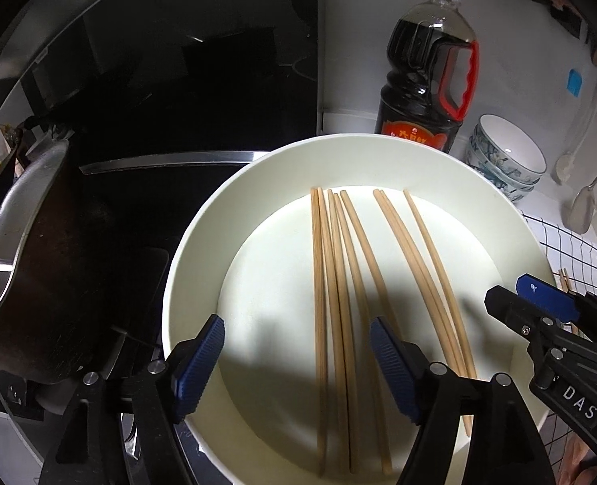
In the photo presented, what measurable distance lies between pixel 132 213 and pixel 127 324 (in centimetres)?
19.3

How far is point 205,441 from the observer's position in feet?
0.257

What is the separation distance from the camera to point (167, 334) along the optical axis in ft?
0.354

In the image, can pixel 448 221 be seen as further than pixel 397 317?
Yes

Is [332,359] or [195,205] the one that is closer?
[332,359]

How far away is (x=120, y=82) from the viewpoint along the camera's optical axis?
0.219 metres

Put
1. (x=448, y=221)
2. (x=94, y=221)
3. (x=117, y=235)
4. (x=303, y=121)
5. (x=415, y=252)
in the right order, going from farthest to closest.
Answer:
(x=303, y=121), (x=448, y=221), (x=415, y=252), (x=117, y=235), (x=94, y=221)

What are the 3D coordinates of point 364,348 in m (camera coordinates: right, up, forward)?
(0.046, -0.073, 0.155)

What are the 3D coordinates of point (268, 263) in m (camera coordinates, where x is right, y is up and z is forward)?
(-0.024, -0.016, 0.196)

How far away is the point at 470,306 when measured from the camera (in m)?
0.169

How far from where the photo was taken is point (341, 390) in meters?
0.140

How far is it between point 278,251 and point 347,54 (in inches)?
10.64

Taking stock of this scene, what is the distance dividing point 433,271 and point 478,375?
0.100 metres

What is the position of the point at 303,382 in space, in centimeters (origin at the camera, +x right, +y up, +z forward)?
(0.3, -9.2, 14.5)

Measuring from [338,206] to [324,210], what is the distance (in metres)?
0.015

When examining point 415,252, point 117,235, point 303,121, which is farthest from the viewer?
point 303,121

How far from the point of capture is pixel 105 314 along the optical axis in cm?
12.6

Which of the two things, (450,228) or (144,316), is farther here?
(450,228)

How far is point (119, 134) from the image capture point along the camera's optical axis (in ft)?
0.970

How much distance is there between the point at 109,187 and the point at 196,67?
24.7 cm

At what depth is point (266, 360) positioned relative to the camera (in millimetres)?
153

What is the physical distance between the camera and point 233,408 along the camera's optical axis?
0.130 meters

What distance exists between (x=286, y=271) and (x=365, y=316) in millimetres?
70
